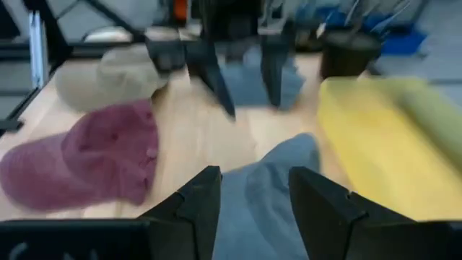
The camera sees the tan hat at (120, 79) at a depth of 0.427 metres.
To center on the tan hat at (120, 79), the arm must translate left.
